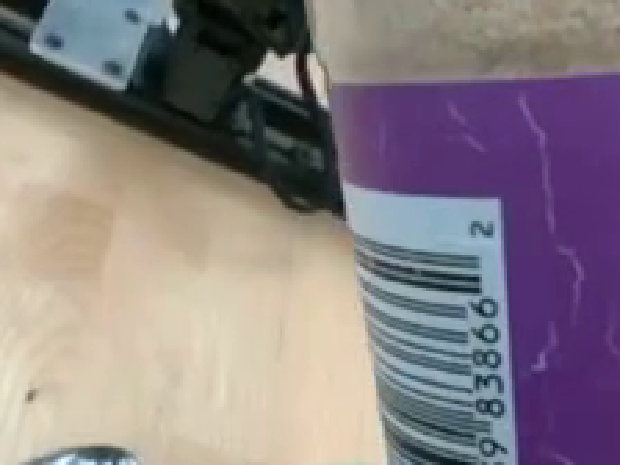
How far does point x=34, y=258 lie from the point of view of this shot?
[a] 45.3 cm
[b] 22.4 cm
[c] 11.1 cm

[a]

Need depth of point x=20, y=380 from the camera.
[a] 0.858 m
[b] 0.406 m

[b]

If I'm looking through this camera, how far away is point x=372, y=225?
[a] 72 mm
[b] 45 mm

[a]

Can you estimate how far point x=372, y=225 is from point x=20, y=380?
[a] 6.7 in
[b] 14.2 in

[b]

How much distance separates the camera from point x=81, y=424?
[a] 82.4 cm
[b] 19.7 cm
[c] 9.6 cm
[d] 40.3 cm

[d]

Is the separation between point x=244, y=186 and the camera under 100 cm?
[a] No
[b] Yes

[b]

